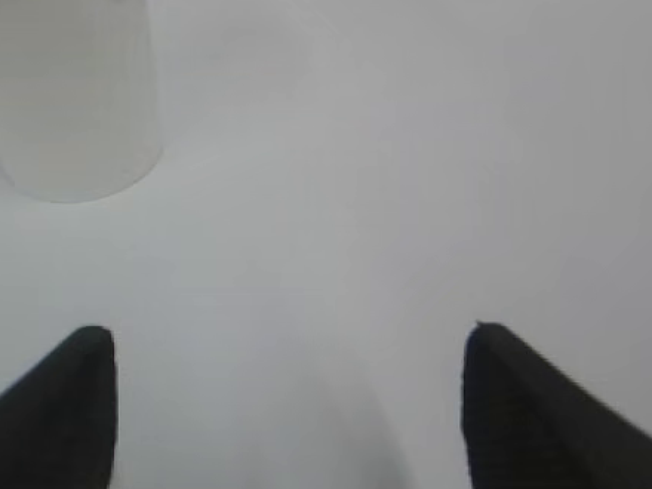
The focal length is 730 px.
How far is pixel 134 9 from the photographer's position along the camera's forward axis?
189mm

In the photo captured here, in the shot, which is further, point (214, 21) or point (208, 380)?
point (214, 21)

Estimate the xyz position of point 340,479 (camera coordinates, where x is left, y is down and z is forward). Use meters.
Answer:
(-0.003, 0.049, 0.159)

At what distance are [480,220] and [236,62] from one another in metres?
0.116

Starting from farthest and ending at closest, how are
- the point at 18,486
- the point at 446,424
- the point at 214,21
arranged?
1. the point at 214,21
2. the point at 446,424
3. the point at 18,486

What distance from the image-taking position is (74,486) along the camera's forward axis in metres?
0.094

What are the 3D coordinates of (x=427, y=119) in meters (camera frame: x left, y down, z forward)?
(-0.034, -0.042, 0.244)

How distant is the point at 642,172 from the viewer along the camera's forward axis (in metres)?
0.223

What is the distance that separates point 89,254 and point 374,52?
133mm

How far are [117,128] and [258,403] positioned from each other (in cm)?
9.0

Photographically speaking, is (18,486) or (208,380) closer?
(18,486)

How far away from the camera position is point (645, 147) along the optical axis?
0.231m

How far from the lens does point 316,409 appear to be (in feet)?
0.560

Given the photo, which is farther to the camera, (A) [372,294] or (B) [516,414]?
(A) [372,294]

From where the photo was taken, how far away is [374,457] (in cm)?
16.3

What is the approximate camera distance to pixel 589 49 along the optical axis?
0.885 ft

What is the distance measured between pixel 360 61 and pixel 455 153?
6.1cm

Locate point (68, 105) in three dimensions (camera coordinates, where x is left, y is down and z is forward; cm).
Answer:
(6.9, -3.7, 19.1)

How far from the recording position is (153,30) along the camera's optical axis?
0.290m

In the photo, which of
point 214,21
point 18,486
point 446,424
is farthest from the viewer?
point 214,21

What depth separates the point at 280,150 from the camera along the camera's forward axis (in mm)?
235

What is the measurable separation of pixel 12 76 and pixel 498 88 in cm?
16.0

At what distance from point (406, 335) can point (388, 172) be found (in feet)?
0.202
